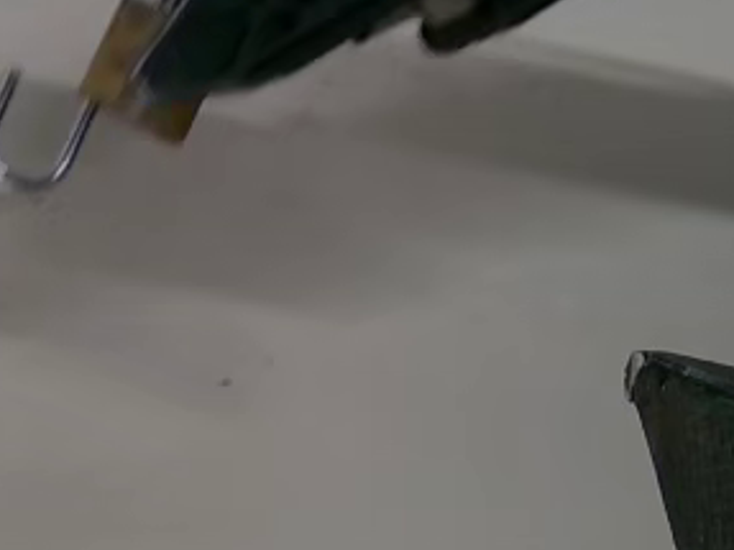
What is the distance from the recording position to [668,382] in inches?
4.06

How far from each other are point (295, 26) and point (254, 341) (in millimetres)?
64

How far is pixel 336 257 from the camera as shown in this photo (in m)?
0.233

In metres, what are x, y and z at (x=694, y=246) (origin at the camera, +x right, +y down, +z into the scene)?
(0.083, -0.007, 0.277)

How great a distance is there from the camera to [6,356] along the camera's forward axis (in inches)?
7.41

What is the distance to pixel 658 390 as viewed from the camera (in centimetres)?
10.5

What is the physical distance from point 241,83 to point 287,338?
0.180 feet

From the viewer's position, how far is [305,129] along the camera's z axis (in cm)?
26.1

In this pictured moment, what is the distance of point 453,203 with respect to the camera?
25.9cm

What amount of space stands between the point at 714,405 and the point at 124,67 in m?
0.136

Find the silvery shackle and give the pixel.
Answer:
(80, 139)

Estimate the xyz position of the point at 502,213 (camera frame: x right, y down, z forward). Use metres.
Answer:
(0.033, -0.015, 0.263)

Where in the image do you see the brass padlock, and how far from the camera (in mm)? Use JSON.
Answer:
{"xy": [126, 65], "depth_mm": 193}

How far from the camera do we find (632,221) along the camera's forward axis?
0.277m

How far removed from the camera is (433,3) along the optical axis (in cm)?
20.5

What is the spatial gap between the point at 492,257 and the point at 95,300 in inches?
3.79
